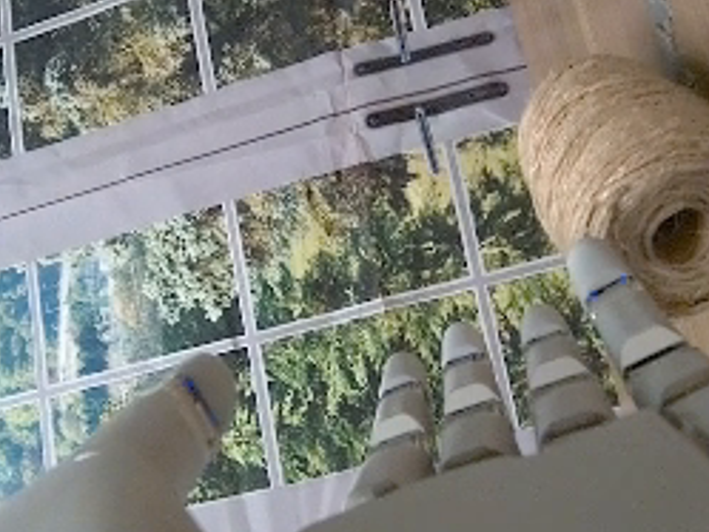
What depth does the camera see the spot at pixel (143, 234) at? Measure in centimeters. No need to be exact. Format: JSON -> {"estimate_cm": 58}
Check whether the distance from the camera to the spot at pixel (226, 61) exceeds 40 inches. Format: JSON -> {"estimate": false}
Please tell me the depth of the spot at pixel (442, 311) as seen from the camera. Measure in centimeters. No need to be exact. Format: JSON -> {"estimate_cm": 53}
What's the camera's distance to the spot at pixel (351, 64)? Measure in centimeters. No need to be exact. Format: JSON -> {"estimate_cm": 58}
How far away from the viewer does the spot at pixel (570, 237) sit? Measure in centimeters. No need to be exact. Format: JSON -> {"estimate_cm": 22}
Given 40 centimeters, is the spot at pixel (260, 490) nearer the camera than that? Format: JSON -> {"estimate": false}
